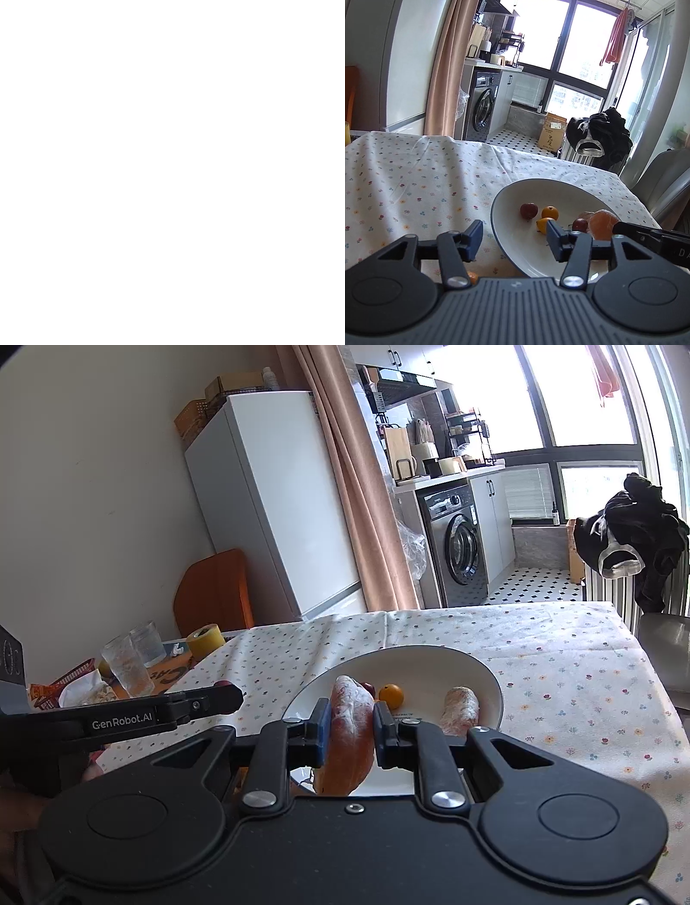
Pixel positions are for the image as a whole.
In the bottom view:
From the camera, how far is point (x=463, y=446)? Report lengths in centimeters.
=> Roughly 238.0 centimeters.
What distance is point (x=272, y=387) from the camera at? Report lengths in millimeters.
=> Roughly 1055 millimeters.
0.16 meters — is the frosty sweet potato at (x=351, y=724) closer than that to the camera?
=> Yes.
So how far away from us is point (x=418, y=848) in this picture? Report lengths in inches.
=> Roughly 1.7 inches.
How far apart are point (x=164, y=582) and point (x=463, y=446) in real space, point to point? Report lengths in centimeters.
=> Roughly 255.0 centimeters.
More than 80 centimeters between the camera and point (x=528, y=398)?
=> Yes.
